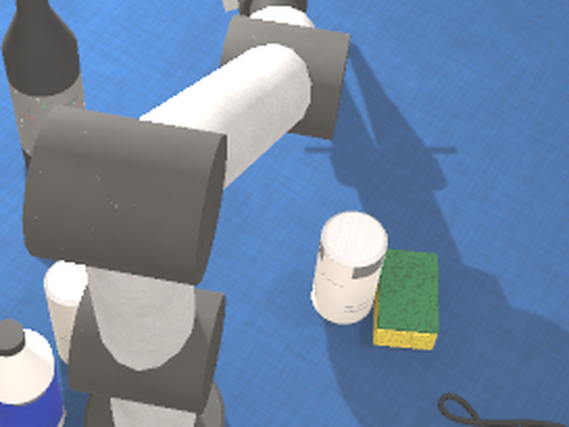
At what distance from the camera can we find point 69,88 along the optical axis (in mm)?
1146

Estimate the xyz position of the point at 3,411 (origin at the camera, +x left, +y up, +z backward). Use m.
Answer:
(0.256, -0.180, -1.012)

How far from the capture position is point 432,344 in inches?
45.49

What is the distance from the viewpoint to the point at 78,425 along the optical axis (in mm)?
1094

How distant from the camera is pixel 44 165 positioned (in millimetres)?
692

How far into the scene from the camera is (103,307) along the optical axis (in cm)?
82.0

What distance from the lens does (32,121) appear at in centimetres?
117.1

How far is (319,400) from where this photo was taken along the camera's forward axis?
3.693 feet

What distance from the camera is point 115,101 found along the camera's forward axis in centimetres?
133.3

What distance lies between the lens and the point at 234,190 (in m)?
1.27
